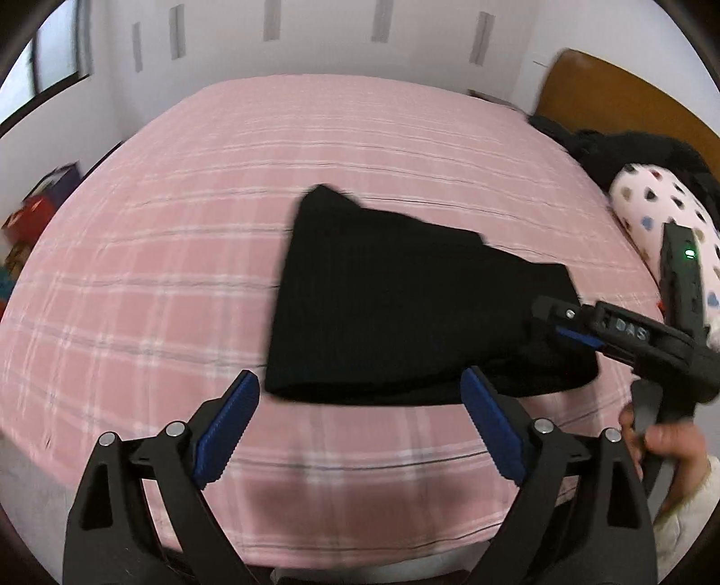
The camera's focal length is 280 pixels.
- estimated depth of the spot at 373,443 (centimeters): 20
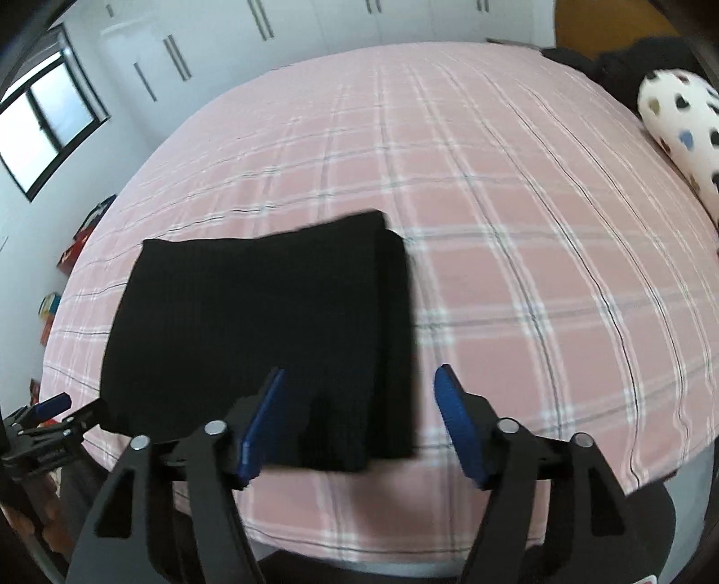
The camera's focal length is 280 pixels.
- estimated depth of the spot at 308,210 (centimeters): 28
